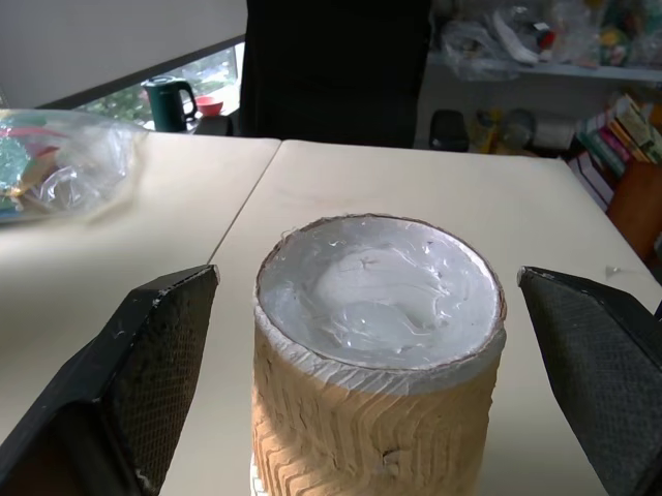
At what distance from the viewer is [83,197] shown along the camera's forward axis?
398mm

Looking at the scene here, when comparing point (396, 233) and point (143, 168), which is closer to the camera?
point (396, 233)

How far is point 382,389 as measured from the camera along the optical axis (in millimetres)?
69

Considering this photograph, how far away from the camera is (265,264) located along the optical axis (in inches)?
3.54

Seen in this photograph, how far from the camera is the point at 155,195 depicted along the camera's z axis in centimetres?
43.5

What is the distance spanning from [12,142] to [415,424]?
496 mm

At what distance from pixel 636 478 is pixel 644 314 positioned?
0.03m

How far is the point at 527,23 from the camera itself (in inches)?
43.20

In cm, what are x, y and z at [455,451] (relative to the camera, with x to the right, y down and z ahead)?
(2.5, 4.0, 8.1)

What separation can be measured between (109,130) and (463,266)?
1.875 feet

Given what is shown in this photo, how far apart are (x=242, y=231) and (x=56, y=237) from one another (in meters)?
0.17

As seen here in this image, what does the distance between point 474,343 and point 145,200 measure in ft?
1.39

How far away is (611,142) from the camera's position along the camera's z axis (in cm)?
107.6

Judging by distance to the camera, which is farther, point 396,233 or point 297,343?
point 396,233

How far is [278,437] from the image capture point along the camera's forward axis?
0.09 metres

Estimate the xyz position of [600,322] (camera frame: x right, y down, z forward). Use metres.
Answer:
(0.047, 0.013, 0.070)

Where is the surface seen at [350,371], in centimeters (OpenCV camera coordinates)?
(0.3, 2.0, 6.9)

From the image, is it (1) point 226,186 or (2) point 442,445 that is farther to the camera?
(1) point 226,186

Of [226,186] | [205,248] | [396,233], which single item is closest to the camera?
[396,233]

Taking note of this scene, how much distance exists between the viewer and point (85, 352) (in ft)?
0.20

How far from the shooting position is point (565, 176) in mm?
491

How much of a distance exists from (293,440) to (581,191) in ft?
1.60

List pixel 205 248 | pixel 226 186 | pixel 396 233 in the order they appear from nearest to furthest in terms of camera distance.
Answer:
pixel 396 233, pixel 205 248, pixel 226 186
